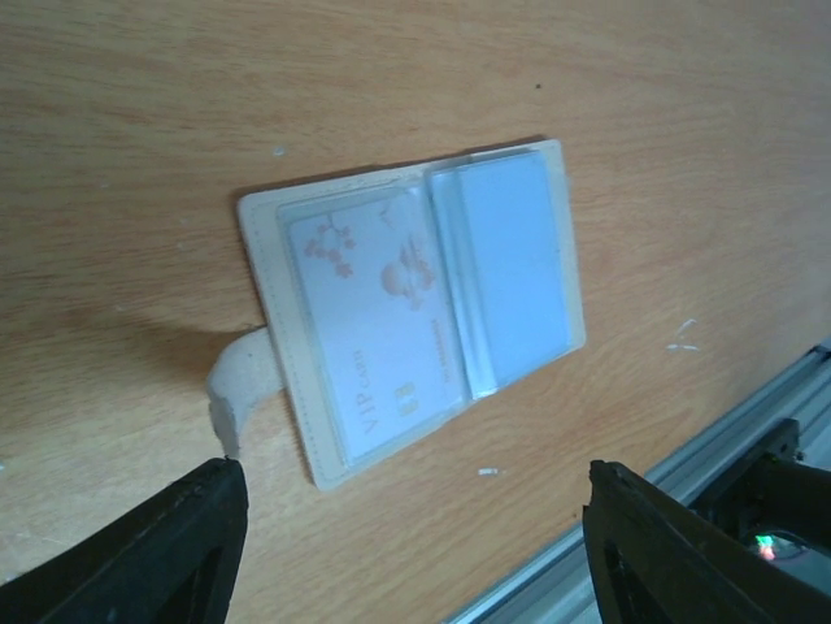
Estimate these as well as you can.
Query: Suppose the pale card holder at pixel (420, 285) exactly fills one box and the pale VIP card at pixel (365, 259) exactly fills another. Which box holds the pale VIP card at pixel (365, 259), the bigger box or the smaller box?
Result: The smaller box.
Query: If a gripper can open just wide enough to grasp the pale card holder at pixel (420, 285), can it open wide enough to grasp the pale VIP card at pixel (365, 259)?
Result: Yes.
